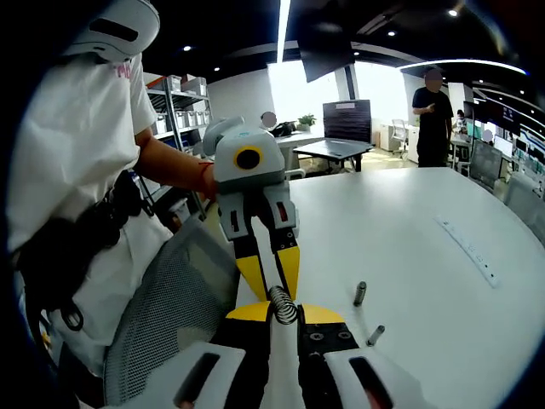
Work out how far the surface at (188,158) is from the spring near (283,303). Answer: 29.2 cm
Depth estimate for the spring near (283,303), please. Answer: 11.2 cm
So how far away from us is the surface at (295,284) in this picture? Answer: 15.3 cm
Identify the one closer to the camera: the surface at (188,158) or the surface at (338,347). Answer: The surface at (338,347)
